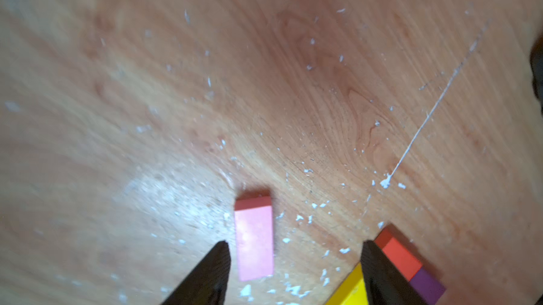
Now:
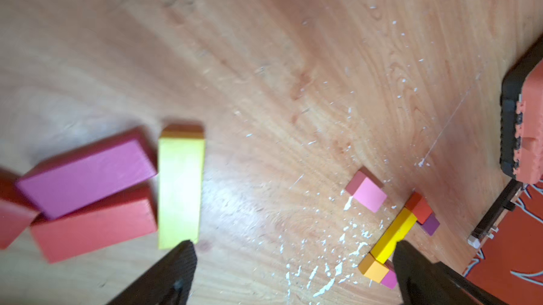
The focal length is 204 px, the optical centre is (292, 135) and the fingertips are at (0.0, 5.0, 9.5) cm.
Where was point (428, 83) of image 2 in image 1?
[366, 50]
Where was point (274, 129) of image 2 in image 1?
[61, 100]
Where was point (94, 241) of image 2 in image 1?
out of view
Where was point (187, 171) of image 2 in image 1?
out of view
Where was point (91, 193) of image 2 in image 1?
out of view
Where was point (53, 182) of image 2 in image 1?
out of view
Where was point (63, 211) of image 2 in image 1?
out of view
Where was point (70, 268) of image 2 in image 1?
out of view
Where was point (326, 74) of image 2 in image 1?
[144, 19]
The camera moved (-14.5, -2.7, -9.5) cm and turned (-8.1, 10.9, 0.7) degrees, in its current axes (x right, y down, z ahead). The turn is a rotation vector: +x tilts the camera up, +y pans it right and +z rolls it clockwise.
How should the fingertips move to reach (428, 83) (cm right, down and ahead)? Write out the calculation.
Same point in image 1: (366, 50)
Lens distortion: small
Corrected for the turn = (366, 50) rotated by (8.1, -10.9, -0.7) degrees = (327, 18)
Disparity in x = 327 − 428 = -101 px
Pixels from centre = 327 − 292 = 35 px
Depth = (focal length × move right − pixels from centre × move ahead) ÷ disparity = (204 × (-14.5) − 35 × (-9.5)) ÷ (-101) = (-2958 − (-332.5)) ÷ (-101) = -2625.5 ÷ (-101) = 26.0 cm
Right of the camera ≈ 17.3 cm
Down from the camera ≈ -6.3 cm
From the fingertips = (right, down, depth) − fingertips = (17.3, -6.3, 26.0) − (0.0, 5.0, 9.5) = (17.3, -11.3, 16.5) cm
Between the fingers? no
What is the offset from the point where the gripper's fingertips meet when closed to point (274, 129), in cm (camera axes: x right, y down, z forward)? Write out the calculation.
Same point in image 1: (61, 100)
Lens distortion: small
Corrected for the turn = (61, 100) rotated by (8.1, -10.9, -0.7) degrees = (-69, 57)
Disparity in x = -69 − 274 = -343 px
Pixels from centre = -69 − 292 = -361 px
Depth = (focal length × move right − pixels from centre × move ahead) ÷ disparity = (204 × (-14.5) − (-361) × (-9.5)) ÷ (-343) = (-2958 − 3429.5) ÷ (-343) = -6387.5 ÷ (-343) = 18.6 cm
Right of the camera = (x − centre x) × depth ÷ focal length = (274 − 292) × 18.6 ÷ 204 = -1.6 cm
Down from the camera = (y − centre y) × depth ÷ focal length = (129 − 135) × 18.6 ÷ 204 = -0.5 cm
From the fingertips = (right, down, depth) − fingertips = (-1.6, -0.5, 18.6) − (0.0, 5.0, 9.5) = (-1.6, -5.5, 9.1) cm
Between the fingers? no
